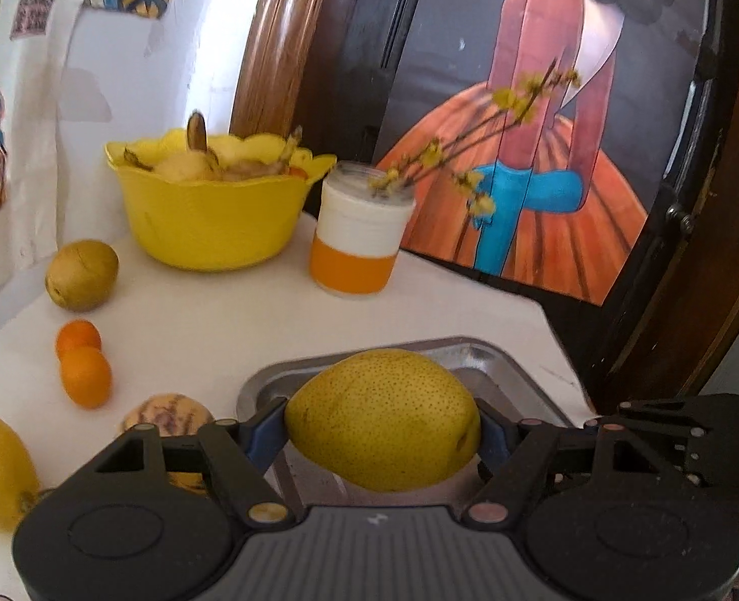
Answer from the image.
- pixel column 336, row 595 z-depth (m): 0.038
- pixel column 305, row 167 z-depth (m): 0.344
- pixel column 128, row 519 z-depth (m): 0.047
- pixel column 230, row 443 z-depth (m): 0.084
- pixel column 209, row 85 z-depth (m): 0.367
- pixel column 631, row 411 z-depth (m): 0.162
